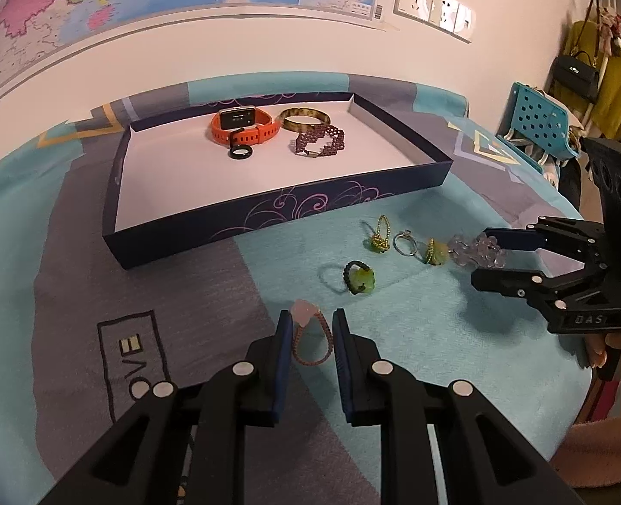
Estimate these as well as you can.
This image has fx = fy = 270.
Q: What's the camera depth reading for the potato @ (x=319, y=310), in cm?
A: not found
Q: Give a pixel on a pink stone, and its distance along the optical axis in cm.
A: (x=311, y=343), 13.1 centimeters
